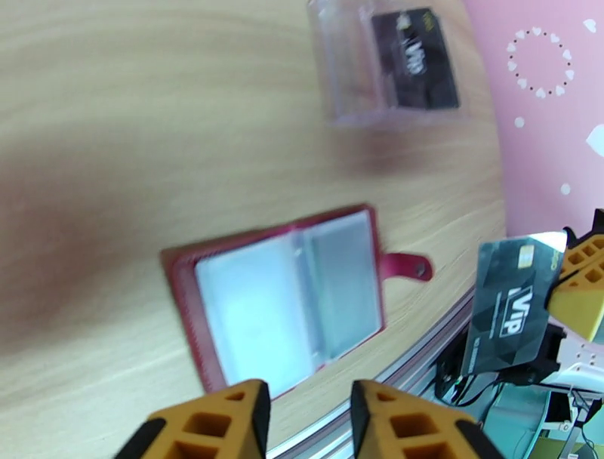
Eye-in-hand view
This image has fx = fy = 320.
pointing at the dark credit card seen at 519,269: required horizontal and vertical move
I need it in millimetres. Positive means left and down. -> -100, -13
Side of the card holder seen at 275,302 with respect to the end effector: left or right? -> left
Please estimate how far the dark credit card seen at 519,269 lies ahead of the gripper tips along its pointing axis. I need it in millimetres. -> 45
